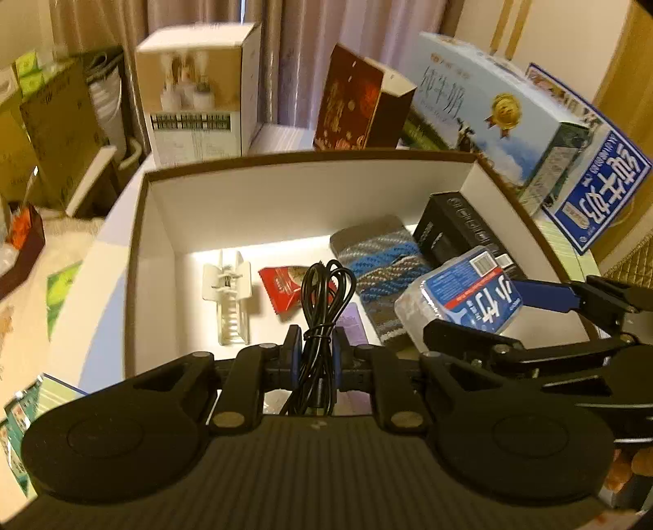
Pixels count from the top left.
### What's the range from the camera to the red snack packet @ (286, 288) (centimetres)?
It's about 26.3 centimetres away.

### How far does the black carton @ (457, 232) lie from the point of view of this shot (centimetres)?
27.0 centimetres or so.

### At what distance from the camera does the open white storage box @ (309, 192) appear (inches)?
Depth: 10.6 inches.

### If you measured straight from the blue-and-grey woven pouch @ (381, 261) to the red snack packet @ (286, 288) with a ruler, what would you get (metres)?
Around 0.099 metres.

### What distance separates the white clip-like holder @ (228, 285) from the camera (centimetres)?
About 24.0 centimetres from the camera.

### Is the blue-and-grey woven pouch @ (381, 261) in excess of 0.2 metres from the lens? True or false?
True

